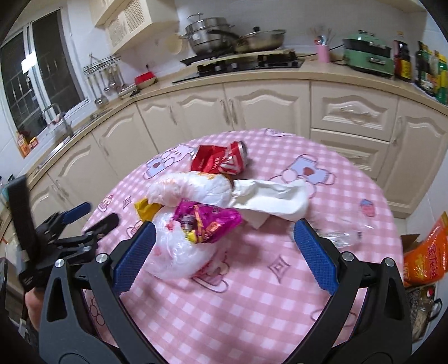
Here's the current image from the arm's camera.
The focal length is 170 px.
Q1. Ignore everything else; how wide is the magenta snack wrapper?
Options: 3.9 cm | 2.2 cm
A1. 3.9 cm

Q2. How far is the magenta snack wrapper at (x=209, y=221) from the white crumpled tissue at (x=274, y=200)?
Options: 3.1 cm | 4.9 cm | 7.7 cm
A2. 7.7 cm

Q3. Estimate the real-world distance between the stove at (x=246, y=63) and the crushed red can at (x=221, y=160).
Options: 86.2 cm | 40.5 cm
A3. 86.2 cm

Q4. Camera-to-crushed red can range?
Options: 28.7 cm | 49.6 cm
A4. 28.7 cm

